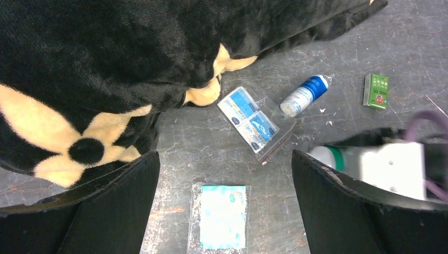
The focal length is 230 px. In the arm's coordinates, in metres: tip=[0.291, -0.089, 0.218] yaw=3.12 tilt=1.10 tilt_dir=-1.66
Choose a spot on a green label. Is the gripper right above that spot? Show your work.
Green label: pixel (378, 80)
Going straight down, the gripper lands at: (210, 168)
Error right in the image ~ 0.287 m
Error up in the image ~ 0.145 m
Image right, in the arm's axes = (cos(yaw), sin(yaw)) = (cos(3.12), sin(3.12)) = (-1.000, 0.022)
Image up, in the arm's axes = (-sin(yaw), cos(yaw)) = (-0.022, -1.000)
Move = error right * image right + error up * image up = 0.287 * (-1.000, 0.022) + 0.145 * (-0.022, -1.000) = (-0.290, -0.139) m
Target = tip + move = (0.291, -0.089) + (-0.290, -0.139) = (0.001, -0.228) m
Distance to move = sqrt((-0.290)**2 + (-0.139)**2) = 0.322 m
Lined up (within 0.02 m)? 0.322 >= 0.02, so no
